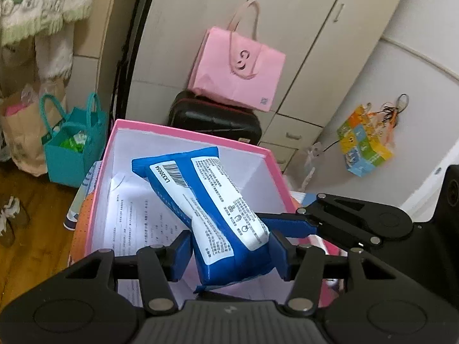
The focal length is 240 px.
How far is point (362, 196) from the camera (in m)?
0.968
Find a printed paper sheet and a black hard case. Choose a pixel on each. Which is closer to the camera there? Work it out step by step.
Printed paper sheet: at (137, 219), depth: about 28.8 cm
Black hard case: at (213, 117), depth: about 84.3 cm
Comparison: 28.8 < 84.3
Closer to the camera: printed paper sheet
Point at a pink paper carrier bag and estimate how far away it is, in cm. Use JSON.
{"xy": [239, 76], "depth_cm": 82.2}
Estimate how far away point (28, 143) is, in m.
0.654
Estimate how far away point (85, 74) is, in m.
0.870
